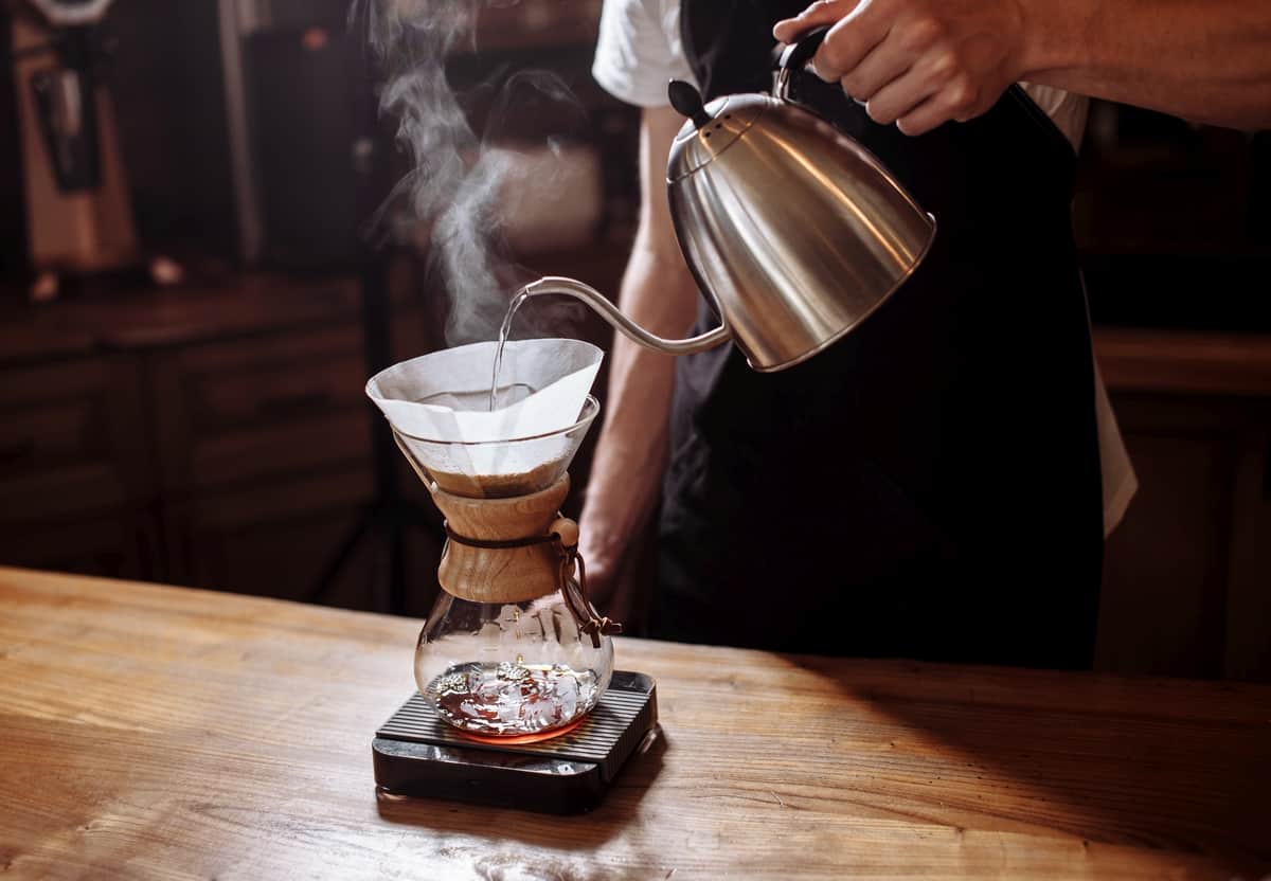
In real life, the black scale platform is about 0.6 feet long.
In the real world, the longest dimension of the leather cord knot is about 0.4 feet.
